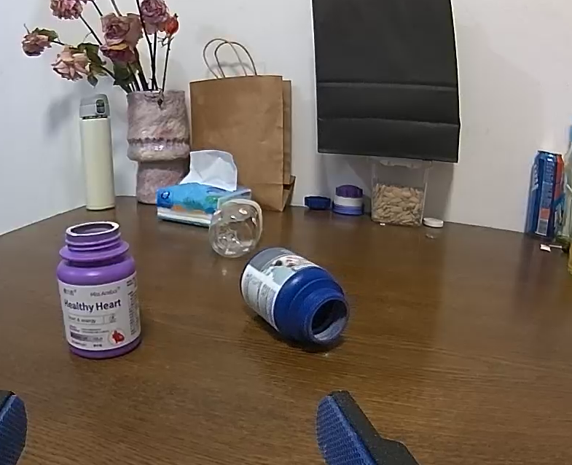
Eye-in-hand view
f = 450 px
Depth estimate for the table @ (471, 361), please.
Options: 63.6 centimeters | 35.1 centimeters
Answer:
35.1 centimeters
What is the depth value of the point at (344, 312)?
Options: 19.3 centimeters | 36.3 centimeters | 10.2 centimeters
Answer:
36.3 centimeters
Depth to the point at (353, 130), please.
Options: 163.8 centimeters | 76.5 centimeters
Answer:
76.5 centimeters
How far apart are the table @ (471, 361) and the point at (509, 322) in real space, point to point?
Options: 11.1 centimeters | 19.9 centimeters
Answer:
11.1 centimeters
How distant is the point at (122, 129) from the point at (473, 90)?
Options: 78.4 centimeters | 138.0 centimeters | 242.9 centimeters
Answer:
78.4 centimeters
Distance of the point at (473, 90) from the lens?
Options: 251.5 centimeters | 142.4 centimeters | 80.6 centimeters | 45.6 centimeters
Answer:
80.6 centimeters
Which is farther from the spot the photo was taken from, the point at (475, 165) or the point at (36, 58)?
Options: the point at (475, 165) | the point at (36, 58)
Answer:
the point at (36, 58)
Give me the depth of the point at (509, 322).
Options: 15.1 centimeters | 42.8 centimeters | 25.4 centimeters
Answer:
42.8 centimeters
